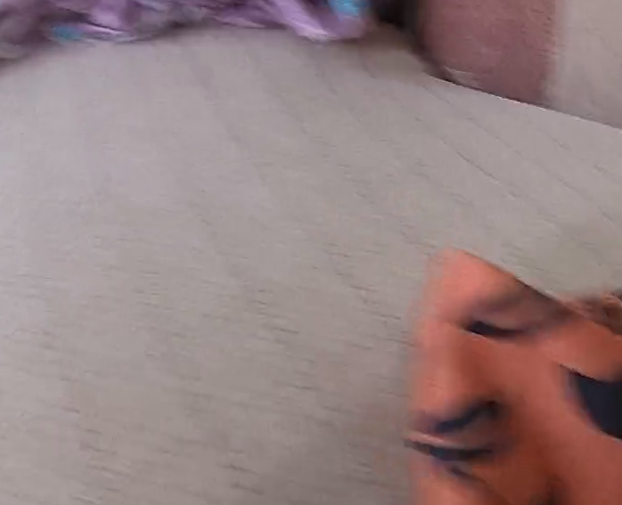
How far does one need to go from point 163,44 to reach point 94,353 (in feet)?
0.95

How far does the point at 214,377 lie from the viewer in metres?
0.17

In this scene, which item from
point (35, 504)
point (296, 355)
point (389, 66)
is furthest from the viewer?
point (389, 66)

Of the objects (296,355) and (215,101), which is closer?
(296,355)

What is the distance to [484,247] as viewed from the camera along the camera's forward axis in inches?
8.64

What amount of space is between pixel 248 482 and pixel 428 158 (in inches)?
7.31

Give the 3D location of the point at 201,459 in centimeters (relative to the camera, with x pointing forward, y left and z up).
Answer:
(15.2, 3.3, -6.0)

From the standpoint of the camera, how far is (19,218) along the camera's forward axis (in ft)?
0.82

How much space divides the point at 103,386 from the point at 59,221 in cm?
10.7

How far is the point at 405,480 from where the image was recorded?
144 mm

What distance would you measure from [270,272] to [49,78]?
29.1cm

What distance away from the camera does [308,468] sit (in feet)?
0.48

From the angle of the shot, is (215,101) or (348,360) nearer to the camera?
(348,360)

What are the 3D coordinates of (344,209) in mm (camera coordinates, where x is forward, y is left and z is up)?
(240, -14, 19)

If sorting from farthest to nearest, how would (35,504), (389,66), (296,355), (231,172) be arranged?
(389,66) > (231,172) > (296,355) > (35,504)

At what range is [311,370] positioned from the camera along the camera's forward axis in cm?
17.4

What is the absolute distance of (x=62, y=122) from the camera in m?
0.32

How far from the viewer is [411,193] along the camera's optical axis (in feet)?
0.82

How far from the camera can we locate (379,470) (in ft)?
0.48

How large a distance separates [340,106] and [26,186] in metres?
0.18

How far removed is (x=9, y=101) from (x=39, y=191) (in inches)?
5.95

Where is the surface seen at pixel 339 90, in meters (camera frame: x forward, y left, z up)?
(0.323, -0.015, 0.099)
